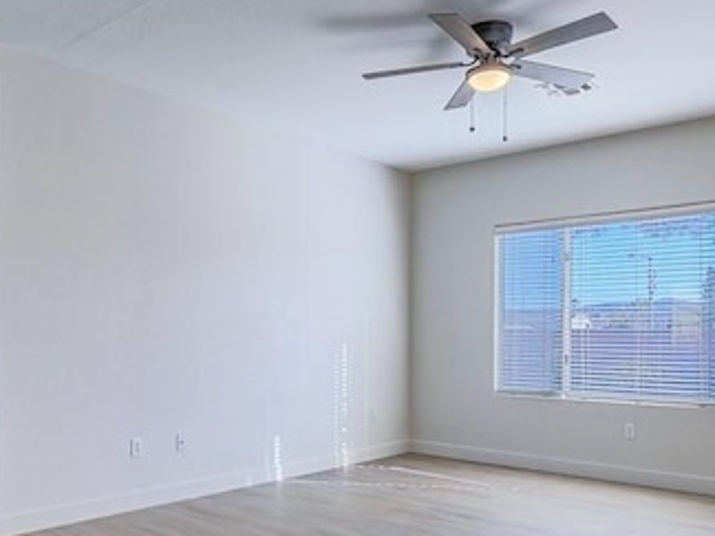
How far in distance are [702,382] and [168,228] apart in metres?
4.15

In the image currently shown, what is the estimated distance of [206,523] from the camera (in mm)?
4238

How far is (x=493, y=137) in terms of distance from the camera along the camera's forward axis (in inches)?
236

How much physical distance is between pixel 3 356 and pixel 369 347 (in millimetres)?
3424

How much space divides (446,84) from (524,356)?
8.98 ft

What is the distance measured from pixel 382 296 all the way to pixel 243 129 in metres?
2.17

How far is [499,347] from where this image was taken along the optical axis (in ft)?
21.4

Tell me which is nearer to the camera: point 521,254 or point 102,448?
point 102,448

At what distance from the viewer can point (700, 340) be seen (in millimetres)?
5467

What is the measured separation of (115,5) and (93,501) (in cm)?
294

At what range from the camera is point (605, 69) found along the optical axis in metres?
4.52

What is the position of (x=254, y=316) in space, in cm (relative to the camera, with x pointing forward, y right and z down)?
(552, -82, 40)

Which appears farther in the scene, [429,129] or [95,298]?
[429,129]

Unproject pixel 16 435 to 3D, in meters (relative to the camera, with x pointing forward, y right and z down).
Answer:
(4.02, -2.03, 1.00)

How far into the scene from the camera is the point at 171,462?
4805 mm

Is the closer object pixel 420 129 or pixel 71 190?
pixel 71 190

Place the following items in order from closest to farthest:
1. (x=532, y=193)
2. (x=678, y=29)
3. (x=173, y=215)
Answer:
(x=678, y=29), (x=173, y=215), (x=532, y=193)

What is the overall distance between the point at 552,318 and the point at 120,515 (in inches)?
155

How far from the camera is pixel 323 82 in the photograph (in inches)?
187

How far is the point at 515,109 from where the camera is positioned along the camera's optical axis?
5.22 meters

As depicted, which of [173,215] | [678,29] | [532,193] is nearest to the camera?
[678,29]

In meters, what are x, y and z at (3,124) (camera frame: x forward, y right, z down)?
(4.16, -2.09, -0.83)

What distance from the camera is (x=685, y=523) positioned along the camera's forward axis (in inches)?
173
